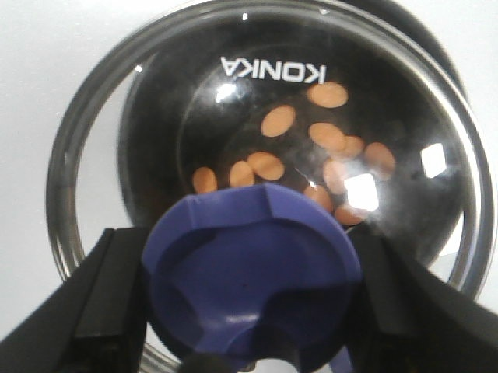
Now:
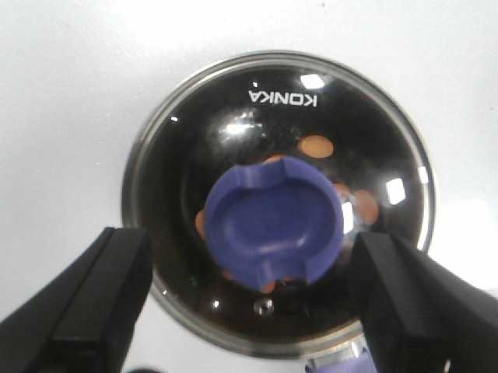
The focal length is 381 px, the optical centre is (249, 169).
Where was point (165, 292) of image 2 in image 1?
hidden
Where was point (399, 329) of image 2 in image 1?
on the gripper
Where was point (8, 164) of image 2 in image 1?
out of view
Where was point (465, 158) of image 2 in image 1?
[485, 107]
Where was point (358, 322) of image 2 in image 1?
hidden
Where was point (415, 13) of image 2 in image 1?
out of view
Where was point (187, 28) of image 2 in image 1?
out of view
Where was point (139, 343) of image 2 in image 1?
hidden
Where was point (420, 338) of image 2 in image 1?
on the gripper
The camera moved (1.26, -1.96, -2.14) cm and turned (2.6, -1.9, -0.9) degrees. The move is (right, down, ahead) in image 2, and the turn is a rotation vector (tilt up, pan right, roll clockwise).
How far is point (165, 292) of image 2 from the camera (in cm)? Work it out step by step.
Match in image 1: hidden, so can't triangulate
Depth by eye ≈ 22.0 cm
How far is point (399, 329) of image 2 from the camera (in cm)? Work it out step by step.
Match in image 1: it moves with the camera, so can't triangulate
Depth by eye ≈ 7.6 cm
